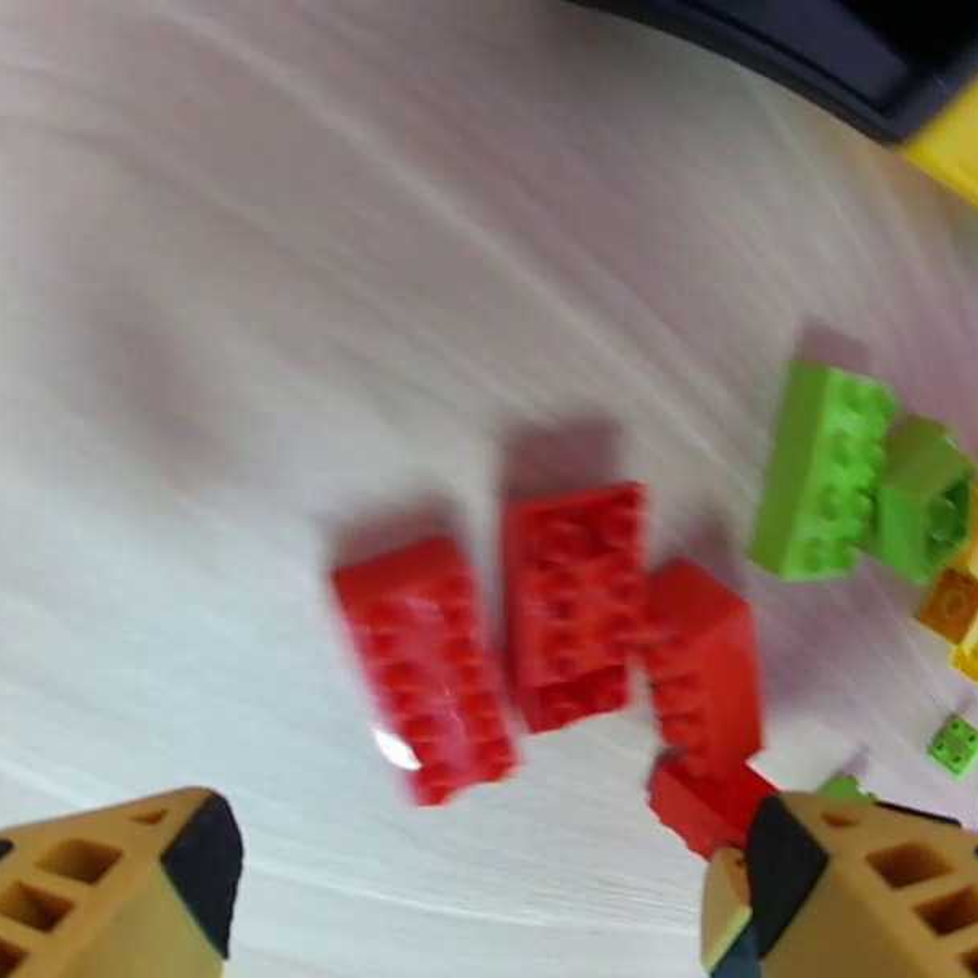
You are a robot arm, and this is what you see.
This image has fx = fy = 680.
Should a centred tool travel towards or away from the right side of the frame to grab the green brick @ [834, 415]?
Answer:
towards
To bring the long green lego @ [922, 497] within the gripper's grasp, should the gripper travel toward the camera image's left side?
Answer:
no
